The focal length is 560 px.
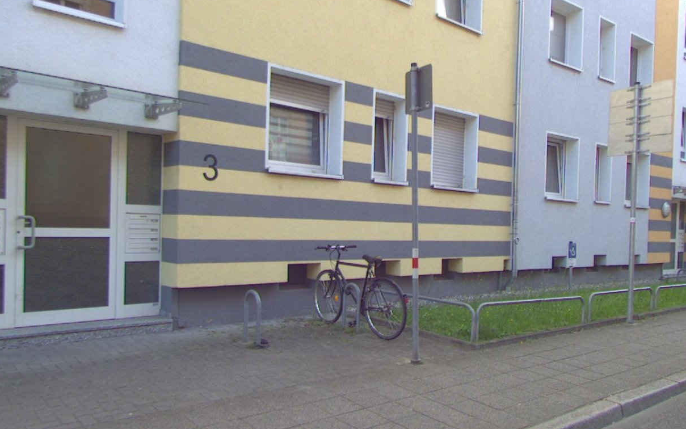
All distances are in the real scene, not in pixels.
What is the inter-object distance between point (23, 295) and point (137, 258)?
1.22m

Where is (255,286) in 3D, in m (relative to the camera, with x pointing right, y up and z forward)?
(-1.15, -0.92, 7.41)

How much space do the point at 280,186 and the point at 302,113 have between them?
1.37 meters

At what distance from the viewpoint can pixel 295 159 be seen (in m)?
8.12

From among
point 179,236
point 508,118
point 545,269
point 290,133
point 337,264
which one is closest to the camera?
point 179,236

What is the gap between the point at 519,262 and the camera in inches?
434

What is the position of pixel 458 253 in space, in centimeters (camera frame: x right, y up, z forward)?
(203, -67, 986)

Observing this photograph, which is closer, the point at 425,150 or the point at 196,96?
the point at 196,96

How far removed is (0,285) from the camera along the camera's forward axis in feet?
19.1

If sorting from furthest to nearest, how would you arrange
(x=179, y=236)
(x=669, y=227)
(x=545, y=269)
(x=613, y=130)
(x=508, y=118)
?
1. (x=669, y=227)
2. (x=545, y=269)
3. (x=508, y=118)
4. (x=613, y=130)
5. (x=179, y=236)

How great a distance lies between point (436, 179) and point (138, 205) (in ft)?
17.0

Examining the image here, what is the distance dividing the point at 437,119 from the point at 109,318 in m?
6.14

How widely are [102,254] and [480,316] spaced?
4.75 meters

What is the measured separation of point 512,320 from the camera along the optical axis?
7.26 m

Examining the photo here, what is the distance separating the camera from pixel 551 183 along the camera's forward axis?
12.9 meters

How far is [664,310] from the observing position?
9220 millimetres

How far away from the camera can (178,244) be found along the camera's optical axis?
6.57 meters

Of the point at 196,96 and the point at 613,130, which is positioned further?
the point at 613,130

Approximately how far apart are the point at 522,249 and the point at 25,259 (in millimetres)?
8617

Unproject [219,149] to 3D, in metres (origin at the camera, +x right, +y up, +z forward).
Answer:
(-1.50, 0.75, 6.88)

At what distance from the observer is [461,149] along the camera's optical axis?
10300mm

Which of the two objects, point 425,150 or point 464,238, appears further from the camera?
point 464,238

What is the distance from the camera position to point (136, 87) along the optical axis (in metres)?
6.30
